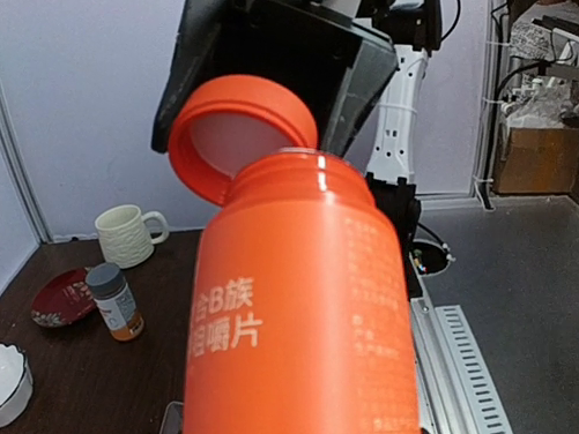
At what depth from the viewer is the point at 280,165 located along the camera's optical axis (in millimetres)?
92

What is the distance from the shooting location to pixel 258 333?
0.064 meters

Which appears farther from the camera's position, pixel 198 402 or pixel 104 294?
pixel 104 294

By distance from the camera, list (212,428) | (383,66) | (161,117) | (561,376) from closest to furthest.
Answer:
(212,428)
(161,117)
(383,66)
(561,376)

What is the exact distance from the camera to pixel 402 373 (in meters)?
0.066

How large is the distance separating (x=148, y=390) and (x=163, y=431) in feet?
0.221

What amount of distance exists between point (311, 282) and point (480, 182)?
2.619 feet

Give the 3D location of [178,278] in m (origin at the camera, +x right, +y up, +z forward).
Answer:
(-0.187, -0.102, 0.631)

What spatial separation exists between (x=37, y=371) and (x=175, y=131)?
53.7cm

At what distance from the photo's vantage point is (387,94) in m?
0.499

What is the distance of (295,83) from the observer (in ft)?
0.594

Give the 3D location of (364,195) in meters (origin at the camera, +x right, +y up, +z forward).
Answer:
(0.018, 0.005, 0.094)

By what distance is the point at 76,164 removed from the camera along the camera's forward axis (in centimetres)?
76.3

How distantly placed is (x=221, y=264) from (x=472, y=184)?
0.807 metres

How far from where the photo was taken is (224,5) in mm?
148

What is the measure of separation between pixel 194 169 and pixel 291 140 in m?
0.042

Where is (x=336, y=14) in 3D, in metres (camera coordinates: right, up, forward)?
(0.022, 0.098, 0.170)

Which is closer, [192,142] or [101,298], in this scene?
[192,142]

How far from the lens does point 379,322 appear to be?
68 mm

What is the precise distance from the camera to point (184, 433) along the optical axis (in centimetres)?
6.5

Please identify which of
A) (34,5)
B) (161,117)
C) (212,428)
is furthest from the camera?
(34,5)

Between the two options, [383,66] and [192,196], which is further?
[192,196]

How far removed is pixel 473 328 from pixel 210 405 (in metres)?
0.494
